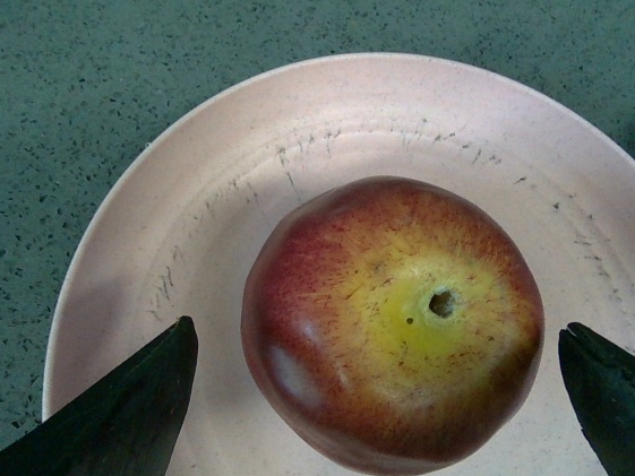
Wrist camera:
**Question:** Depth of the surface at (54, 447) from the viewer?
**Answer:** Roughly 6.5 centimeters from the viewpoint.

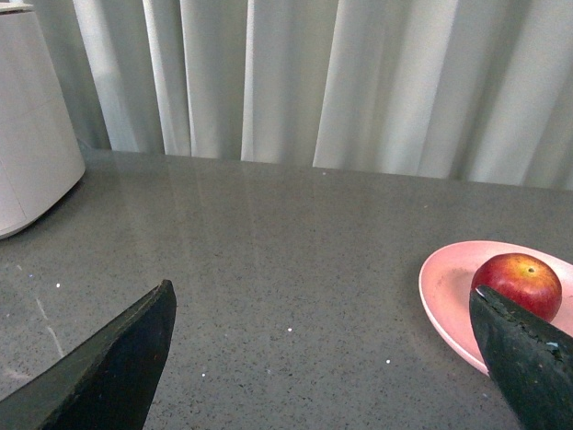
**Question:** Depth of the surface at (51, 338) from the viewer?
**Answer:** Roughly 37.9 centimeters from the viewpoint.

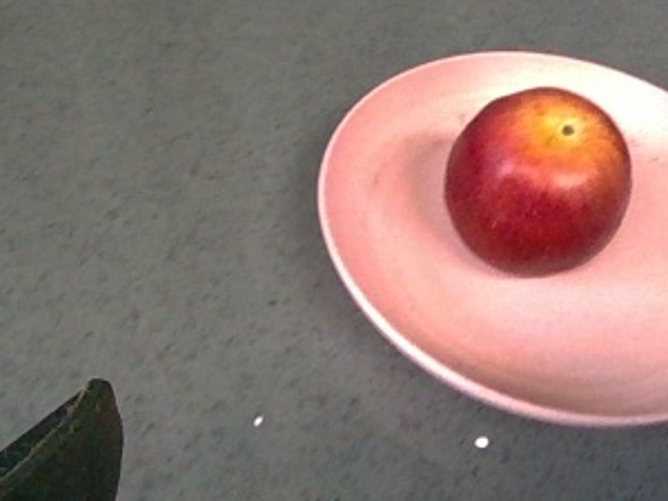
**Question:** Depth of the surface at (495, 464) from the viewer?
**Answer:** Roughly 33.3 centimeters from the viewpoint.

